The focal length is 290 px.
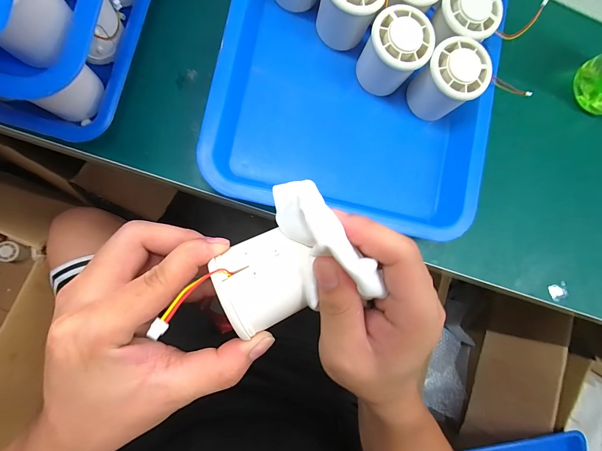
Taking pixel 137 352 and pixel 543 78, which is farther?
pixel 543 78

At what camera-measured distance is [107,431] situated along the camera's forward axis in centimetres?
14.0

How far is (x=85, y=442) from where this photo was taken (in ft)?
0.456

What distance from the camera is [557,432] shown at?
2.189 ft

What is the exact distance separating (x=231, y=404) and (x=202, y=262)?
0.824 feet

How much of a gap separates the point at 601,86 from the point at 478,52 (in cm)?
18.5

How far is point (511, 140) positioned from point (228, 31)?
33.2 centimetres

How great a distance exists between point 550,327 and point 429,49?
0.737 meters

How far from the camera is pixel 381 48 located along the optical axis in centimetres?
24.8

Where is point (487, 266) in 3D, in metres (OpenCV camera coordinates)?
(0.204, 0.045, 0.316)

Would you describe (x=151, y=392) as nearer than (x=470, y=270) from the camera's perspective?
Yes

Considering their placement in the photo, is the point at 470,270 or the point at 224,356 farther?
the point at 470,270

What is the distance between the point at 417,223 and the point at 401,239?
0.153 meters

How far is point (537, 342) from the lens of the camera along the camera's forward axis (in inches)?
27.90

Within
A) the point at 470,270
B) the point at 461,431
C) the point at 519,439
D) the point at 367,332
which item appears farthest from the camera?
the point at 461,431

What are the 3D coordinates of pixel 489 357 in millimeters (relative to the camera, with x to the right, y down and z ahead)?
(507, 356, 776)

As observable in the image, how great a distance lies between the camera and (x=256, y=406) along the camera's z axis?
1.055 ft

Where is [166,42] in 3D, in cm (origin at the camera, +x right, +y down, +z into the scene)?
(-13.1, -17.7, 28.0)

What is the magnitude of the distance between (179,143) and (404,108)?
23.4 centimetres

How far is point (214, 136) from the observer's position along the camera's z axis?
25.1 cm

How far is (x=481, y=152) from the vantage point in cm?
28.1

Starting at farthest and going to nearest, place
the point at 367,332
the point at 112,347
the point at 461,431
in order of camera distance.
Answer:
the point at 461,431 > the point at 367,332 > the point at 112,347

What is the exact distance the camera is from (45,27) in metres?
0.187
